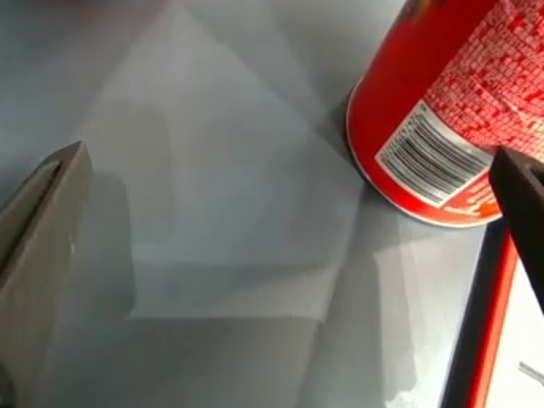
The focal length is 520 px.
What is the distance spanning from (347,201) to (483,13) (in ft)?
0.248

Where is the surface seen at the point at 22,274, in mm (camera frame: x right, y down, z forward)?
(-42, 12, 87)

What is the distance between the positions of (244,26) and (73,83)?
6.5cm

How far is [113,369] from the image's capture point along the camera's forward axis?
141 mm

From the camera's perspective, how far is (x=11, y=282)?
0.272 feet

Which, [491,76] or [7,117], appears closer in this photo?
[491,76]

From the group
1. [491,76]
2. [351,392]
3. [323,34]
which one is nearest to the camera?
[491,76]

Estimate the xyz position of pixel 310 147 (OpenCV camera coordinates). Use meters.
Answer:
(0.013, -0.019, 0.174)

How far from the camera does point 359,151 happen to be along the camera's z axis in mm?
168

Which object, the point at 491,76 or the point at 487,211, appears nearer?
the point at 491,76

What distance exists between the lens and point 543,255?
0.107 metres

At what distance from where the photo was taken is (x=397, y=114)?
145 millimetres

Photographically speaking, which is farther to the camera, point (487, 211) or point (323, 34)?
point (323, 34)

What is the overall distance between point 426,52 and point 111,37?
11.1cm

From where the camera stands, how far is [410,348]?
6.10 inches

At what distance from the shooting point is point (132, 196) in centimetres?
15.9

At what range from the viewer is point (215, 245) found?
157mm

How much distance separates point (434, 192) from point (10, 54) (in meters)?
0.146

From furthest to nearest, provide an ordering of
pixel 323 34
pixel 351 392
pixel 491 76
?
1. pixel 323 34
2. pixel 351 392
3. pixel 491 76

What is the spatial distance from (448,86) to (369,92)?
0.036 metres

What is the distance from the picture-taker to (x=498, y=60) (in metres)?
0.111

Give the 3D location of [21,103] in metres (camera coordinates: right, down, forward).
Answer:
(-0.082, -0.033, 0.165)

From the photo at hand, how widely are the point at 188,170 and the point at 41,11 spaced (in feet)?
0.267
